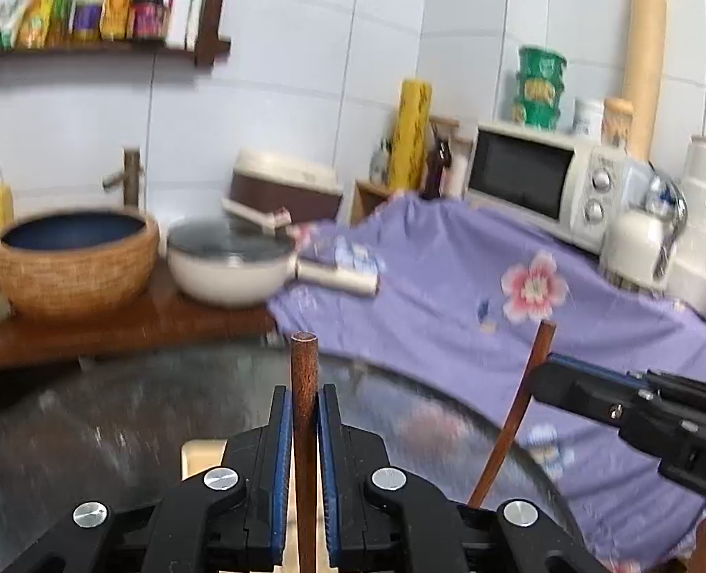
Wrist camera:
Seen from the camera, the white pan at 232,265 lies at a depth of 31.1 inches.
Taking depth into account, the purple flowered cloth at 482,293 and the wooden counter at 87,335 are 33.7 inches apart.
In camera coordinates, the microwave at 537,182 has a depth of 38.6 inches.
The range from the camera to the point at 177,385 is 23.7 inches.
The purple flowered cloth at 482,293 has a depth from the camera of 38.8 inches.
